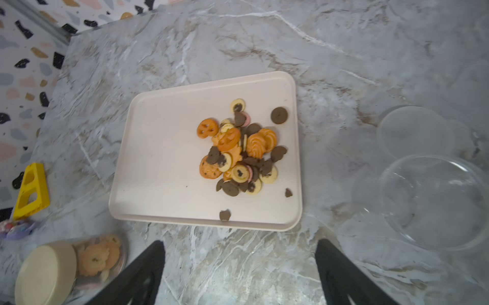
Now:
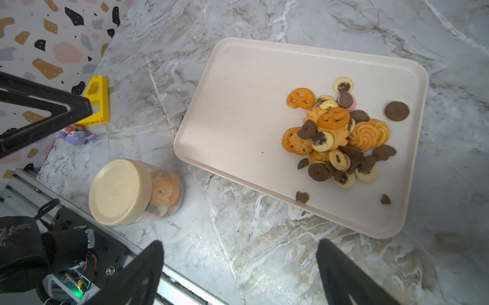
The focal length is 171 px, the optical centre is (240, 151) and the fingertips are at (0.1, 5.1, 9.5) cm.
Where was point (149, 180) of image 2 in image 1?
[72, 256]
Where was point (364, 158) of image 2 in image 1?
[263, 164]
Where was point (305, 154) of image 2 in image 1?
[217, 177]
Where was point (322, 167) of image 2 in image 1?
[230, 185]
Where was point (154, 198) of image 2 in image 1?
[85, 269]
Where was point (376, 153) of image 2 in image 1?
[272, 155]
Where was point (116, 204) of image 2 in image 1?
[41, 292]
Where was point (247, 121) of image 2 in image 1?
[169, 162]
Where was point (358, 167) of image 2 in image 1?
[261, 173]
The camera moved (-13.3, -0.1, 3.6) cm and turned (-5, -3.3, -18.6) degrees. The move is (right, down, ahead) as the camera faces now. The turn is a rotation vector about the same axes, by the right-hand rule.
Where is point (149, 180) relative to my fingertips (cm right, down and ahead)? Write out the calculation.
Match in image 1: (72, 256)
Lens distortion: small
Corrected for the turn = (72, 256) rotated by (5, 3.3, 18.6) degrees = (75, 180)
Shift in x = 75 - 149 = -74 px
Pixels from centre = 75 - 240 = -165 px
Depth = (focal length * move right - pixels from centre * move ahead) / shift = (171 * (-13.3) - (-165) * 3.6) / (-74) = (-2274.3 - (-594)) / (-74) = -1680.3 / (-74) = 22.7 cm
Right of the camera ≈ -12.1 cm
Down from the camera ≈ 3.6 cm
Offset = (right, down, depth) - fingertips = (-12.1, 3.6, 22.7) - (0.1, 5.1, 9.5) = (-12.2, -1.5, 13.2) cm
Between the fingers? no
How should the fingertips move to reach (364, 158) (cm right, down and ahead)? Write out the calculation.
Match in image 1: (263, 164)
Lens distortion: small
Corrected for the turn = (263, 164) rotated by (5, 3.3, 18.6) degrees = (270, 158)
Shift in x = 270 - 364 = -94 px
Pixels from centre = 270 - 240 = 30 px
Depth = (focal length * move right - pixels from centre * move ahead) / shift = (171 * (-13.3) - 30 * 3.6) / (-94) = (-2274.3 - 108) / (-94) = -2382.3 / (-94) = 25.3 cm
Right of the camera = (x - centre x) * depth / focal length = (364 - 240) * 25.3 / 171 = 18.3 cm
Down from the camera = (y - centre y) * depth / focal length = (158 - 151) * 25.3 / 171 = 1.0 cm
Offset = (right, down, depth) - fingertips = (18.3, 1.0, 25.3) - (0.1, 5.1, 9.5) = (18.2, -4.1, 15.8) cm
Between the fingers? no
